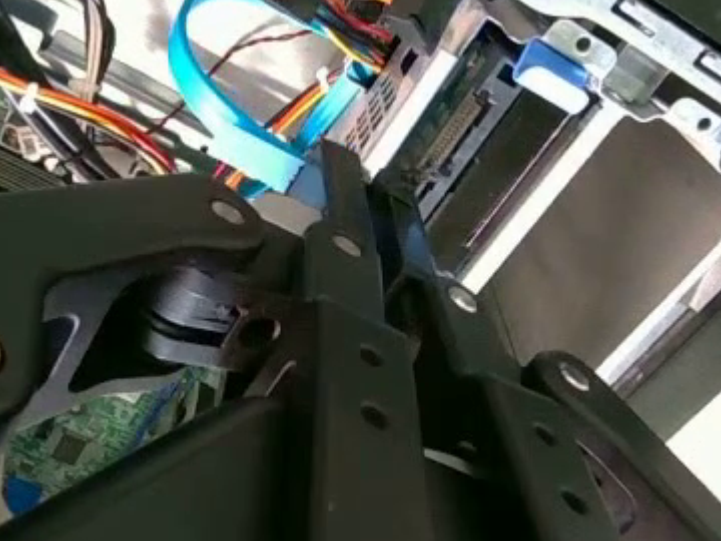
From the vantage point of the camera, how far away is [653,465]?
0.351 ft

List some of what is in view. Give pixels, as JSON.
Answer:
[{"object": "blue data cable", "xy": [221, 103]}]

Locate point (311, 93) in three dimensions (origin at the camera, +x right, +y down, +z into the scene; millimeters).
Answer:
(-17, -61, 269)

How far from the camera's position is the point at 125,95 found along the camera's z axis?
13.26 inches

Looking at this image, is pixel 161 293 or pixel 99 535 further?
pixel 161 293

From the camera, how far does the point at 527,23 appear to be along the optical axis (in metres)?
0.178

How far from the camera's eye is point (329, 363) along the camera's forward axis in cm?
9.0

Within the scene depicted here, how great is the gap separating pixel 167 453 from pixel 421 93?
0.443 feet

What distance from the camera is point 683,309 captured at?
204 millimetres

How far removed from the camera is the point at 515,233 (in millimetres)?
206

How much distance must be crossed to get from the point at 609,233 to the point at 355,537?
0.743ft

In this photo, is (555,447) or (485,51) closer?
(555,447)

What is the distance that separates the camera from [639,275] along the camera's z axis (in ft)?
0.766

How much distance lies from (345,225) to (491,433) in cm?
5.0

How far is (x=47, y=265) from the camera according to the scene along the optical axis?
8.4 cm

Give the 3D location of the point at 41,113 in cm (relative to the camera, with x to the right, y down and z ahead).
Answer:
(-10.5, -5.2, 25.2)
